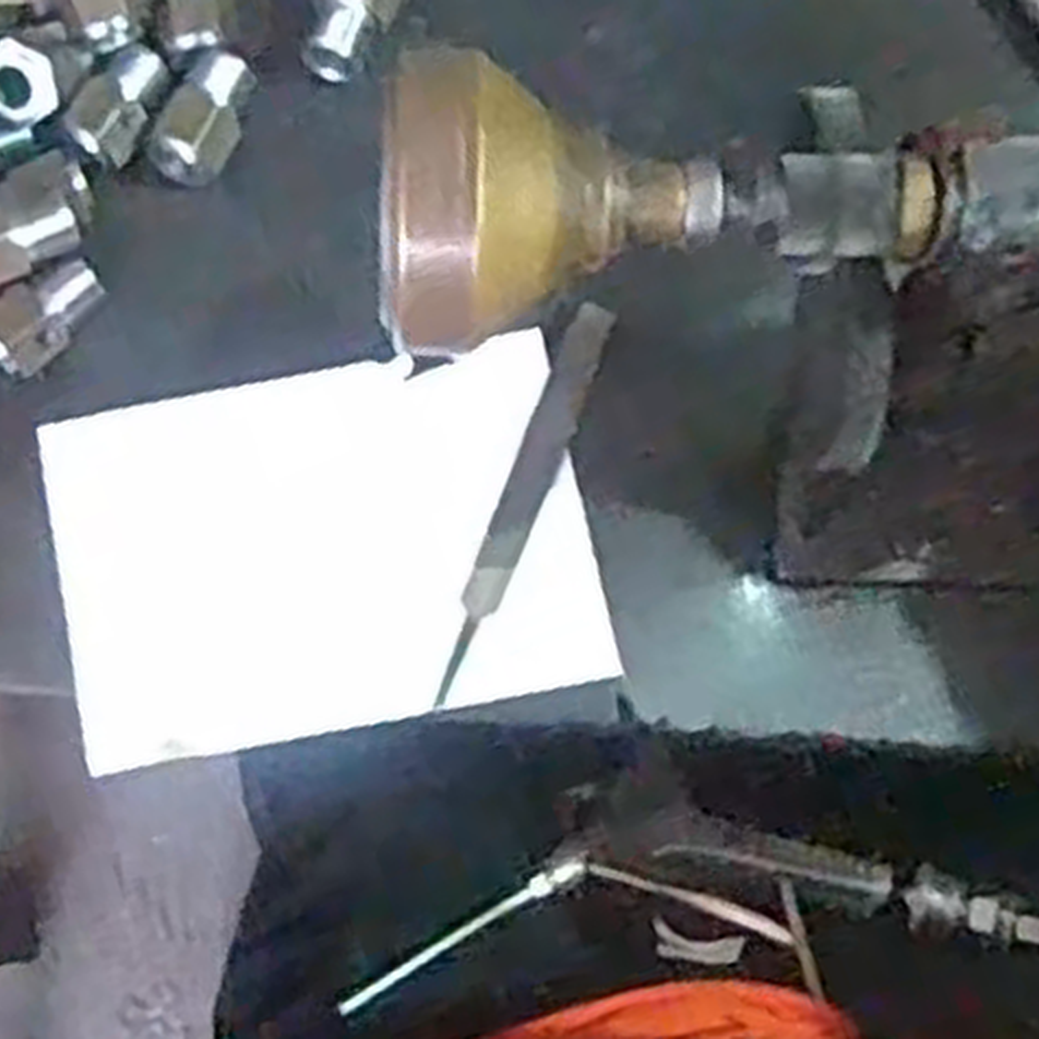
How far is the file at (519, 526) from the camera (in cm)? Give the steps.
Edge pixels: (598, 303), (445, 705)
Physical size ≈ 13.0 cm
Apparent size = √((598 − 445)² + (705 − 303)²) = 430 px
Focal length ≈ 1550 px
Distance = focal length × physical size / apparent size = 1550 × 13.0 / 430 = 46.9 cm
